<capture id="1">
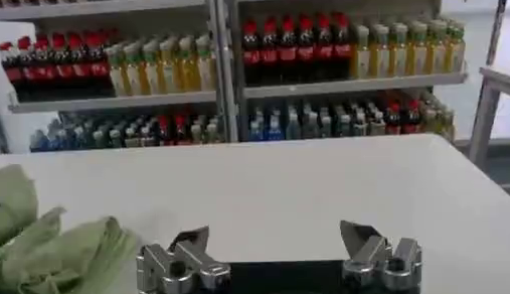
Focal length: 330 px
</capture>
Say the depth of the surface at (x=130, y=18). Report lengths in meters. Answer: ~1.57 m.
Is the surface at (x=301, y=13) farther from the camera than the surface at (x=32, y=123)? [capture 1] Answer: No.
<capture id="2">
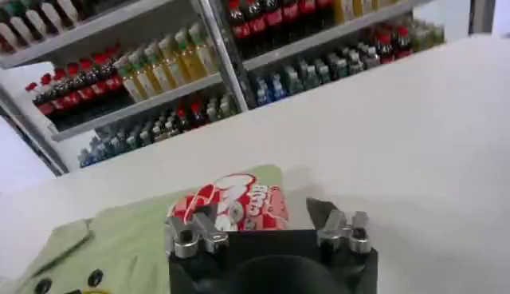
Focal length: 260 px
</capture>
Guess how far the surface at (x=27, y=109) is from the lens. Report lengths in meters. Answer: ~1.83 m.
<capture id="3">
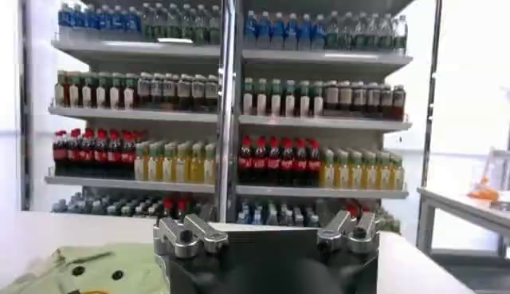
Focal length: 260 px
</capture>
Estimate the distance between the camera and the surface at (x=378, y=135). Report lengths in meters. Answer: ~1.69 m.
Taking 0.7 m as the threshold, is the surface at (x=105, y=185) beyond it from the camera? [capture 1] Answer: No.
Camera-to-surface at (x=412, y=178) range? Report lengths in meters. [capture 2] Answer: ~0.24 m.
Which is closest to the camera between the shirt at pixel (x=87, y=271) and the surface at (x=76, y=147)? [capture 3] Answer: The shirt at pixel (x=87, y=271).
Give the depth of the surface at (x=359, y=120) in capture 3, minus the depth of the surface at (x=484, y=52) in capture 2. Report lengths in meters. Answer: 0.98 m.
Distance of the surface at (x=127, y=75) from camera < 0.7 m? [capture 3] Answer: No.
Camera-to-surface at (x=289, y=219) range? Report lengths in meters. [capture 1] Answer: ~0.43 m.
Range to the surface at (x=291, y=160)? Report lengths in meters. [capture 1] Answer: ~0.59 m.
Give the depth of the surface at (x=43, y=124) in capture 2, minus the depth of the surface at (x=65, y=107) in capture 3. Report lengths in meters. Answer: 0.53 m.
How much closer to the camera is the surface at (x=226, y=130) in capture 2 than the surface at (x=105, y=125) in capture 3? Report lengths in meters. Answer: 1.19 m.
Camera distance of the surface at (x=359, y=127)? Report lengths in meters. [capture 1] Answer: ~1.36 m.
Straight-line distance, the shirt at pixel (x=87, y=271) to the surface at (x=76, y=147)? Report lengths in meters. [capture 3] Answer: ~1.21 m.
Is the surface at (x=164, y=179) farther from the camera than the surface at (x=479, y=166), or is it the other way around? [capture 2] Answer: The surface at (x=164, y=179).
